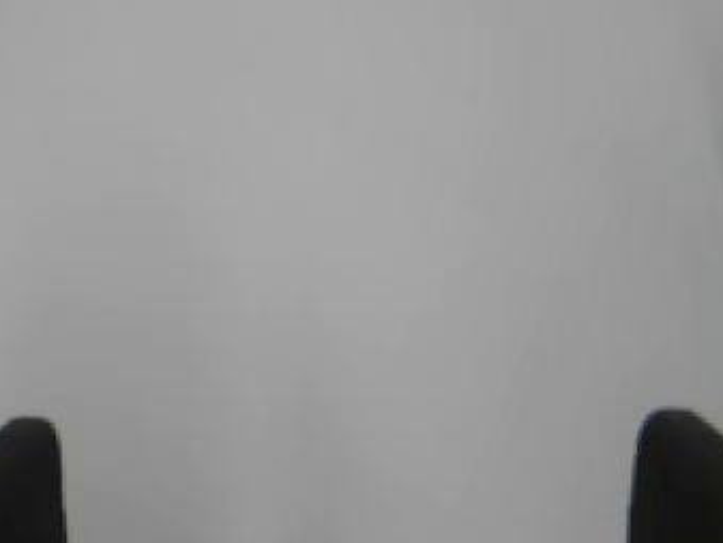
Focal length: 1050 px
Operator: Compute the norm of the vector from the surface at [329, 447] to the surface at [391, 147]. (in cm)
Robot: 15.1 cm
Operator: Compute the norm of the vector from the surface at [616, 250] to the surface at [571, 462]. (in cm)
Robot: 10.0 cm
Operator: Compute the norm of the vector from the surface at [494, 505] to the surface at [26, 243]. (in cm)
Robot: 21.0 cm
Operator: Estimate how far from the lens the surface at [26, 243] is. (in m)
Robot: 0.423 m
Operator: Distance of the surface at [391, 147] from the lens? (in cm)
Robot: 46.4 cm
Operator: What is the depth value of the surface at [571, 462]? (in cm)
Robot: 37.0 cm
